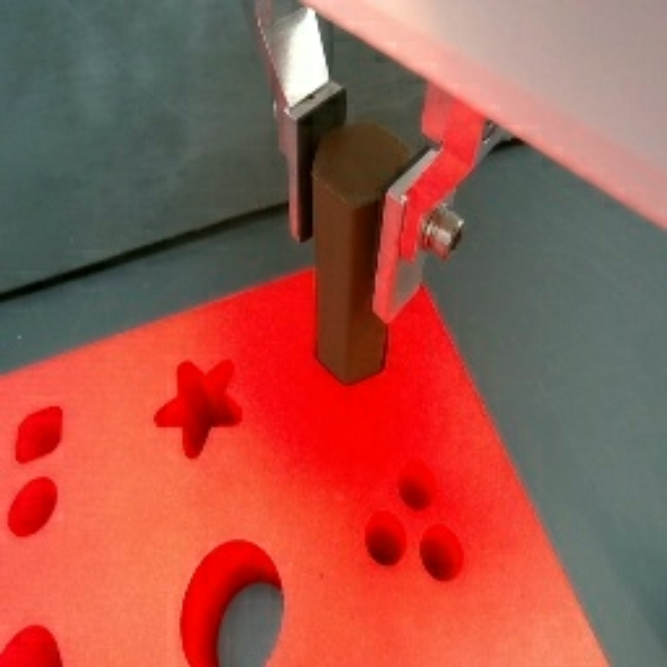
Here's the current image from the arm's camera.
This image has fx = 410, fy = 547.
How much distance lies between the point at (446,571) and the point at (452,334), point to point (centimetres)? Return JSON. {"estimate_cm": 12.1}
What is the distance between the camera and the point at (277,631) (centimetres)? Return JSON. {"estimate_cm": 17.9}
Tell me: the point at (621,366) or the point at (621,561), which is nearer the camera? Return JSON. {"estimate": "point at (621,561)"}
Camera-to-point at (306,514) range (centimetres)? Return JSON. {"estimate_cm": 15.4}
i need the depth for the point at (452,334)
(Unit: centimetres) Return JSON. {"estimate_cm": 25.0}
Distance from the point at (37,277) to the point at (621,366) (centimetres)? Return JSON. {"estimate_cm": 37.5}
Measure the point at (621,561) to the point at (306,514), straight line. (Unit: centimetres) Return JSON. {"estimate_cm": 15.1}
